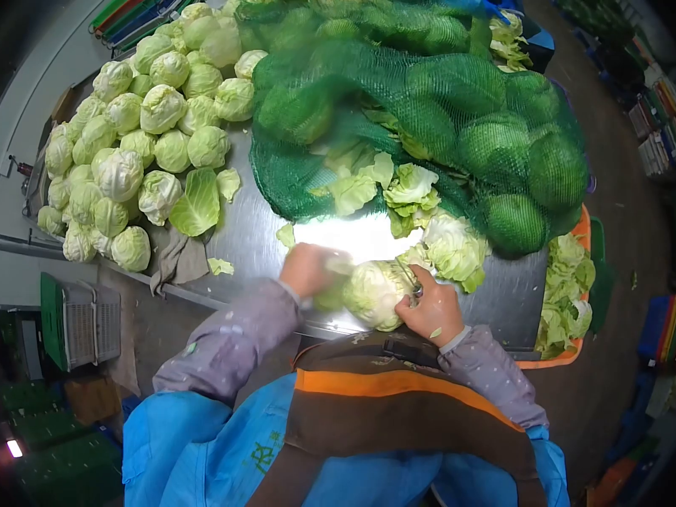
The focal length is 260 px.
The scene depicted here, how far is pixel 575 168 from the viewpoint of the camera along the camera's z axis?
10.24 inches

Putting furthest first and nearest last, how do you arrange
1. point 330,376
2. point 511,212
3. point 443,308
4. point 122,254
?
point 122,254 > point 511,212 > point 443,308 > point 330,376

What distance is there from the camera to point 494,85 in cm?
32.5

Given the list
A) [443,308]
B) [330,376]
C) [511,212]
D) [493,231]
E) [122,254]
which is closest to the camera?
[330,376]

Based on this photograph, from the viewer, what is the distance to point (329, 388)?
0.732 ft

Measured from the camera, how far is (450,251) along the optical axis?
476 millimetres

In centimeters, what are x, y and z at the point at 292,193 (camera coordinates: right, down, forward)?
(-8.6, -11.3, 47.5)

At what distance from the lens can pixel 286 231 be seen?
52.4cm

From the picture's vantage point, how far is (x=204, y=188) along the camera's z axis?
0.537 m

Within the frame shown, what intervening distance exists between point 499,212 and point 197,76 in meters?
0.777

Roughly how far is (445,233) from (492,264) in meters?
0.131

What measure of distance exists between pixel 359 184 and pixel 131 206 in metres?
0.604

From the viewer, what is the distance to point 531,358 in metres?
0.408

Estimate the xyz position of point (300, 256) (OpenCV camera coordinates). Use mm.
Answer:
(-53, 5, 361)

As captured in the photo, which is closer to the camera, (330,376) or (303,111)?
(330,376)

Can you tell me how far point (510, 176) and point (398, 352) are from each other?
334mm

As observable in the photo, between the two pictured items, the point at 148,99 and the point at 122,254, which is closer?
the point at 148,99

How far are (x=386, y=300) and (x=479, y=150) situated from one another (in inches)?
11.36

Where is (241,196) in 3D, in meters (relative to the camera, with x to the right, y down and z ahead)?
(-0.220, -0.129, 0.556)

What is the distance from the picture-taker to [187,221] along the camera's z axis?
52.4 centimetres

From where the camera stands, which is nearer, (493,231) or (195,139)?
(493,231)

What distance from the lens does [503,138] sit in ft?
1.102

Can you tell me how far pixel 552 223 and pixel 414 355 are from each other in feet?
1.115
